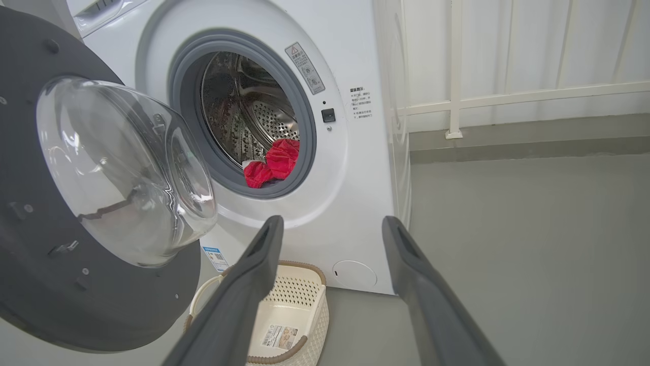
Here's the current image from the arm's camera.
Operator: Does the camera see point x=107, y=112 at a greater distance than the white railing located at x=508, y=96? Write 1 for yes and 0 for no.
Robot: 0
